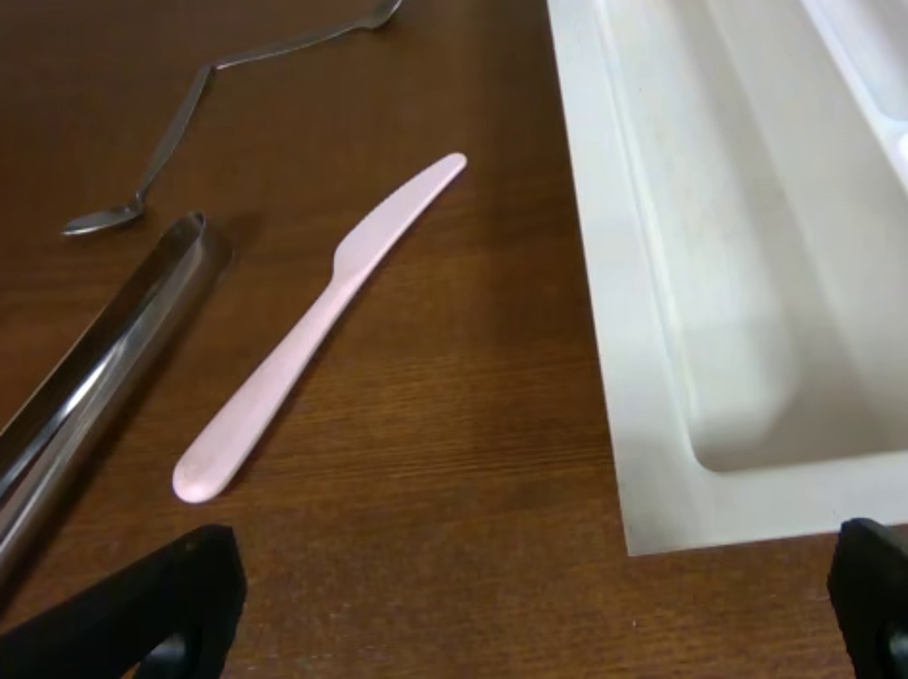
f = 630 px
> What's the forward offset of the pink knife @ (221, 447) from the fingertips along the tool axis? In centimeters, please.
10.8 cm forward.
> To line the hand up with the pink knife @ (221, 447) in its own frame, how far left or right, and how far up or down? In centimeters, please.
Move 11.2 cm to the left and 5.9 cm down.
